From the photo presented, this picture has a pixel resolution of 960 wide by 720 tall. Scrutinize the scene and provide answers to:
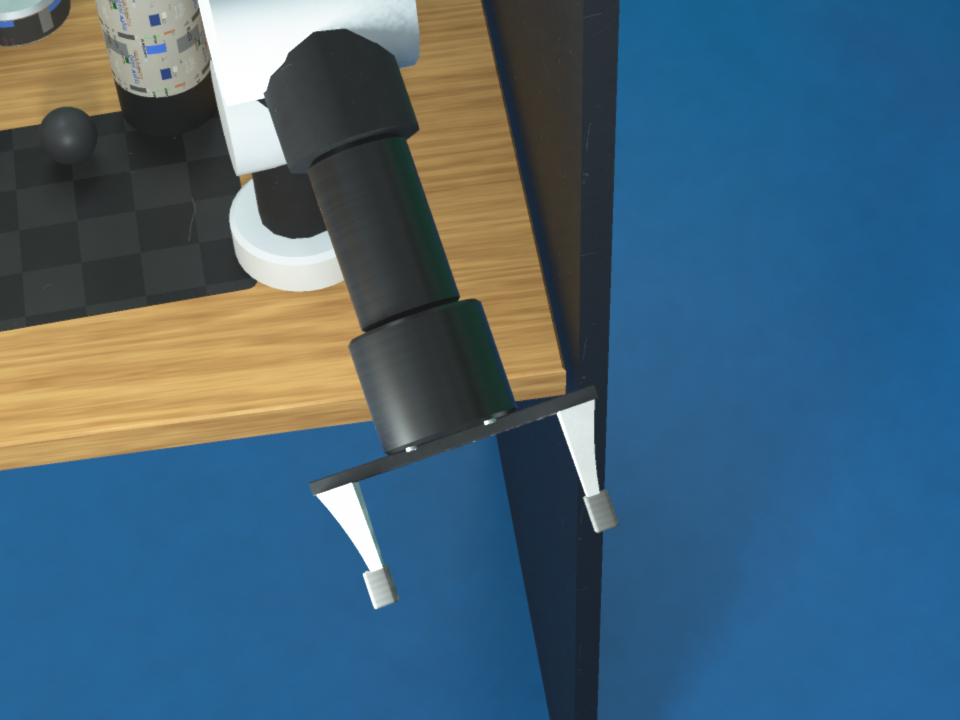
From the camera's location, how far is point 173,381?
1.311 m

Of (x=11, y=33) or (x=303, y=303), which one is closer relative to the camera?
(x=303, y=303)

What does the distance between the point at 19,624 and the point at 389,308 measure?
1330mm

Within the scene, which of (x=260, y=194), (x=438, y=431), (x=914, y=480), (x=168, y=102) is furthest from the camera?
(x=914, y=480)

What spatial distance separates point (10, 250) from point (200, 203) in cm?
14.0

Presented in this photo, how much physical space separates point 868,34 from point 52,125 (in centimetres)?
143.2

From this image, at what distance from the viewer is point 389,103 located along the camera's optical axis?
80.7 cm

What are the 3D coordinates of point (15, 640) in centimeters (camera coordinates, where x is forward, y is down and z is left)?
(200.9, 29.1, 48.2)

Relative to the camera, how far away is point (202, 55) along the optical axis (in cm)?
142.8

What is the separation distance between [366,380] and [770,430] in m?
1.394

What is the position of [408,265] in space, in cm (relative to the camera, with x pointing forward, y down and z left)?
(80.3, -3.9, 3.0)

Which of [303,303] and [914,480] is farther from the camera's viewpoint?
[914,480]

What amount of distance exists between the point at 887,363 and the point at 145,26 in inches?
43.74

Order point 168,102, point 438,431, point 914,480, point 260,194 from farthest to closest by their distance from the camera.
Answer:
point 914,480 > point 168,102 > point 260,194 > point 438,431

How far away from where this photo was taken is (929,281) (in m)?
2.280

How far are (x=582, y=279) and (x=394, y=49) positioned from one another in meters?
0.425

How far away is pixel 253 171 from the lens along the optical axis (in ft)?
4.210

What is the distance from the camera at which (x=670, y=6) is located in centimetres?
260.4

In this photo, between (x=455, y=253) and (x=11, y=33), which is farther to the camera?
(x=11, y=33)

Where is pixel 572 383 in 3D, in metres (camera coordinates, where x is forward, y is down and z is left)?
(1.341, 0.016, -0.064)

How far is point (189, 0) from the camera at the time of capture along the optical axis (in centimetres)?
138.4

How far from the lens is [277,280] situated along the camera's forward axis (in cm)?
134.7

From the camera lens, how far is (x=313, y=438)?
2163mm
